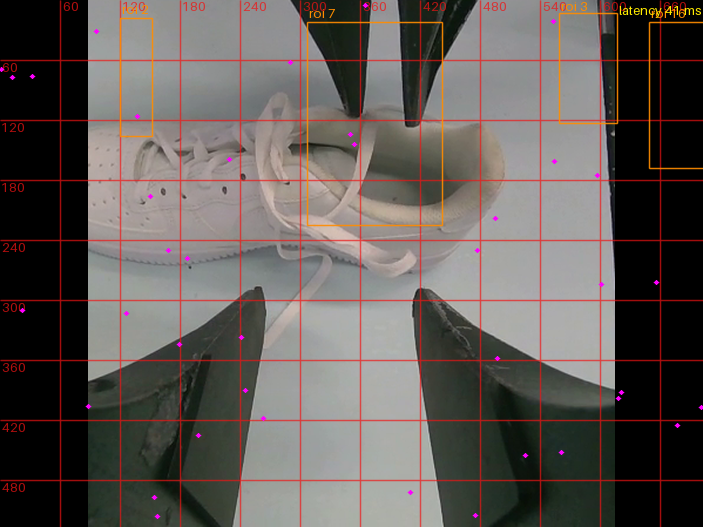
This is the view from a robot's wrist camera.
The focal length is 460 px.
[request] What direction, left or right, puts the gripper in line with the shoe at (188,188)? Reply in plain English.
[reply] With respect to the fingers, the shoe at (188,188) is located on the left.
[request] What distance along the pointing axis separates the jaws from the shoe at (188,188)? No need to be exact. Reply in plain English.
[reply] The approach depth from the fingertips to the shoe at (188,188) is about 0.10 m.
